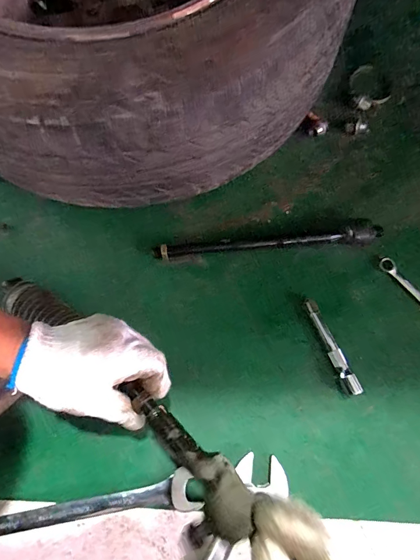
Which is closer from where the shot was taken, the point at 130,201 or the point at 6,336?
the point at 6,336

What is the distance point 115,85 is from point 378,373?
43.2 cm

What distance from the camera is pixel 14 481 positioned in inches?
17.61

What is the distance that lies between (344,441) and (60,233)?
18.04 inches

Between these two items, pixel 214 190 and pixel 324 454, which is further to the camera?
pixel 214 190

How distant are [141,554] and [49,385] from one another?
25.1cm

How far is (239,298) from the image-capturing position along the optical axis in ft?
1.628

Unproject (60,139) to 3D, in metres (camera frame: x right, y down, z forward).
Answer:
(-0.144, -0.135, 0.358)

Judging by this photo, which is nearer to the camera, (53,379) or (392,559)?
(53,379)

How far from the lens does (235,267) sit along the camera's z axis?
501 millimetres

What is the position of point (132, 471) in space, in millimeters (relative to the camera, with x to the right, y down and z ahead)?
(-91, 226, 438)

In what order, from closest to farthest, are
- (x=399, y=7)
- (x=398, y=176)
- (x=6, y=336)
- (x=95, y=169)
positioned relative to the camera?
(x=6, y=336) → (x=95, y=169) → (x=398, y=176) → (x=399, y=7)

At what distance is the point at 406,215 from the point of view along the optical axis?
510 mm

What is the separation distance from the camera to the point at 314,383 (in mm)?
458

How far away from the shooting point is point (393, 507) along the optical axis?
0.418 metres

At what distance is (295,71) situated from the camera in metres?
0.386

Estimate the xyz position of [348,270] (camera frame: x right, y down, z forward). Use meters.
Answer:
(0.184, -0.012, 0.496)

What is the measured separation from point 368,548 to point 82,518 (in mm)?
322

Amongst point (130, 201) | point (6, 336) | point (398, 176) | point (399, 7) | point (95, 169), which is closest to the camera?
point (6, 336)

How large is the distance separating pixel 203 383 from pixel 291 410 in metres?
0.113

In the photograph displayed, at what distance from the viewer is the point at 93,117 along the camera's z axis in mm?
342

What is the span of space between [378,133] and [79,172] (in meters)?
0.423

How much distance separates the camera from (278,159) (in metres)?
0.535
